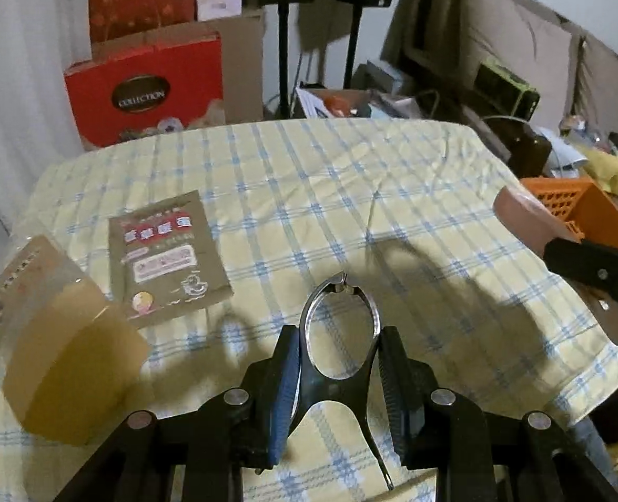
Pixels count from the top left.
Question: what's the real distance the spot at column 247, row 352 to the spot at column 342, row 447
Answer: About 7.7cm.

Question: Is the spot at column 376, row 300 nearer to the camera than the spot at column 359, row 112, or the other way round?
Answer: The closer one is the spot at column 376, row 300.

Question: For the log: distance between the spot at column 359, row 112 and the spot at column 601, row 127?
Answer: approx 115.6cm

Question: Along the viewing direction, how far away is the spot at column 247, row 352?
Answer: Approximately 18.4cm.

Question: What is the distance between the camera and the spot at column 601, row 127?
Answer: Looks like 88.3cm.

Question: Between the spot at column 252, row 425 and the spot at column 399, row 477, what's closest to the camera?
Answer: The spot at column 252, row 425 is the nearer one.

